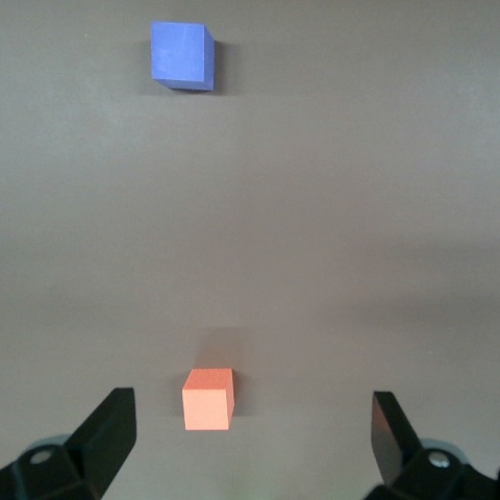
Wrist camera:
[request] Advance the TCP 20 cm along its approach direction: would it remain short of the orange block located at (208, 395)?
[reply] yes
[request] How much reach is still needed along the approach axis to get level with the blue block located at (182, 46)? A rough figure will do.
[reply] approx. 32 cm
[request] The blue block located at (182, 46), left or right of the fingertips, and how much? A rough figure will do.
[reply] left by 10 cm
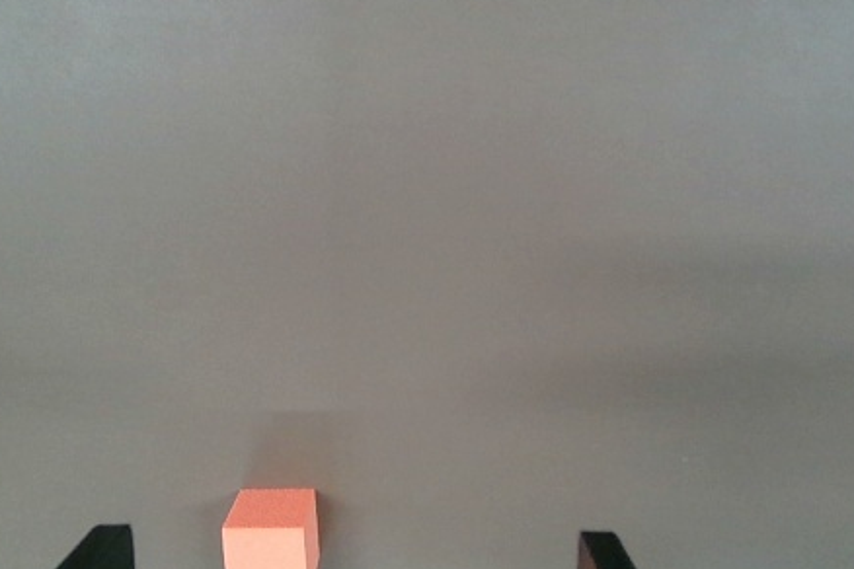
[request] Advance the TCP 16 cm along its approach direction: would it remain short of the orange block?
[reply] yes
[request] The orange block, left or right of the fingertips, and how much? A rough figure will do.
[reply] left by 9 cm
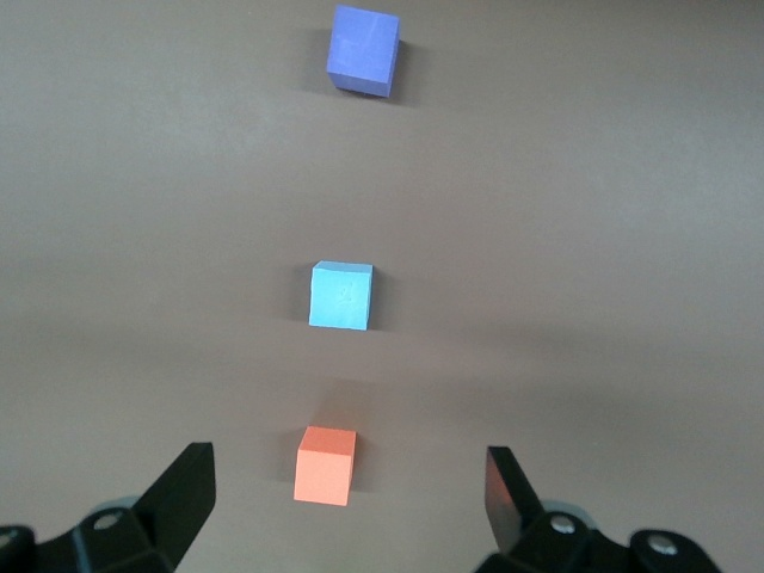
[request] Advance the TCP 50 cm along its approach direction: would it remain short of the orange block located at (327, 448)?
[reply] no
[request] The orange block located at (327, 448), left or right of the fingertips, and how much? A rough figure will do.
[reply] left by 5 cm
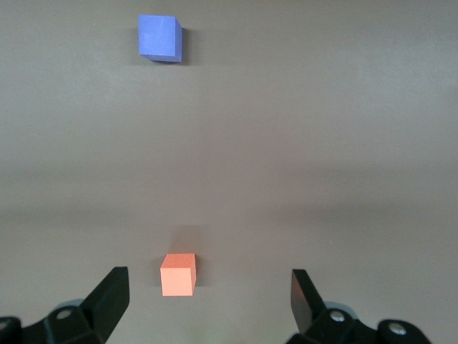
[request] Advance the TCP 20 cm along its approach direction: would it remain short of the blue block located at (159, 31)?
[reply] yes
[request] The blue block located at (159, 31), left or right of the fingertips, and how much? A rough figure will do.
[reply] left by 10 cm
